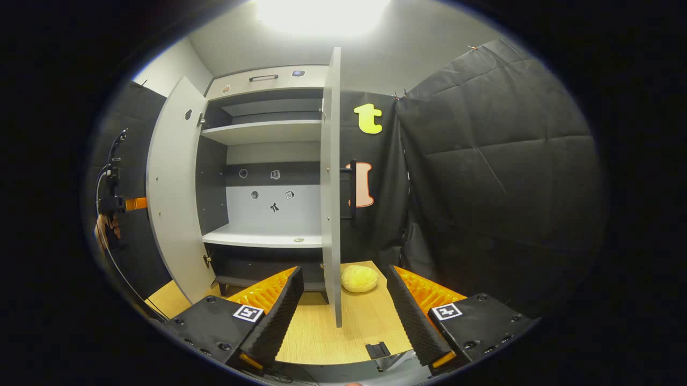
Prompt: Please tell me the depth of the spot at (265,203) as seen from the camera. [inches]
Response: About 27.8 in.

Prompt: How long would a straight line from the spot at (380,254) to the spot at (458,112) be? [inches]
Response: Just about 41.7 in.

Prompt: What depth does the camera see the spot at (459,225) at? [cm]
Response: Its depth is about 64.9 cm.

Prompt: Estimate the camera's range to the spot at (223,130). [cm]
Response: Close to 40.2 cm.

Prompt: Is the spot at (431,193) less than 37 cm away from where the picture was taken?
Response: no

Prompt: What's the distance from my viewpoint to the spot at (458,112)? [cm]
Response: About 57.1 cm.

